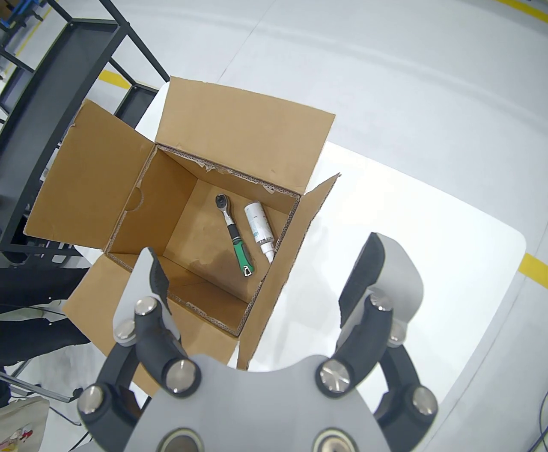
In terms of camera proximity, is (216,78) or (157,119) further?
(216,78)

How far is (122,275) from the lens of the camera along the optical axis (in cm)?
34.4

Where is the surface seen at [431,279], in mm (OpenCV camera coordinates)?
(320, 100, 381)

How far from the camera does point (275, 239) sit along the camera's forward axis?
18.12 inches

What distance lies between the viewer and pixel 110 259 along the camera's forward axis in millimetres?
358

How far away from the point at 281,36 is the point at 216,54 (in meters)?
0.476

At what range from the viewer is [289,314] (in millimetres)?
436

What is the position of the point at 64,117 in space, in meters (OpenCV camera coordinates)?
(-0.573, -0.320, 0.552)

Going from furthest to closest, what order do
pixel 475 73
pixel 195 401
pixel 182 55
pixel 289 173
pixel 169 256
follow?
pixel 182 55 → pixel 475 73 → pixel 169 256 → pixel 289 173 → pixel 195 401

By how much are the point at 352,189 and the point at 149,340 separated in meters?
0.447

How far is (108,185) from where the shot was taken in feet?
1.131

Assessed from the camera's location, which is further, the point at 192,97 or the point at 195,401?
the point at 192,97

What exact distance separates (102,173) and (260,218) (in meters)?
0.289

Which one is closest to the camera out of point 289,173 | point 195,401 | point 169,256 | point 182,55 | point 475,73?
point 195,401

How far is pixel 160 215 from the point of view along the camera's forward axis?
457 millimetres

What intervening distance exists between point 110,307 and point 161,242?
0.194 metres

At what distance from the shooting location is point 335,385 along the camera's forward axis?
0.055m

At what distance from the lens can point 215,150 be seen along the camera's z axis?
342mm

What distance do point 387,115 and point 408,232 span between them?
1007mm

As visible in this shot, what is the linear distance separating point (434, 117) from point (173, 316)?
146.9cm

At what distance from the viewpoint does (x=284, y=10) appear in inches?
53.55

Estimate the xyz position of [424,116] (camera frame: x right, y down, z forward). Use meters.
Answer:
(0.868, -0.601, 1.041)

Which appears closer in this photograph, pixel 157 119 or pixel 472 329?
pixel 472 329
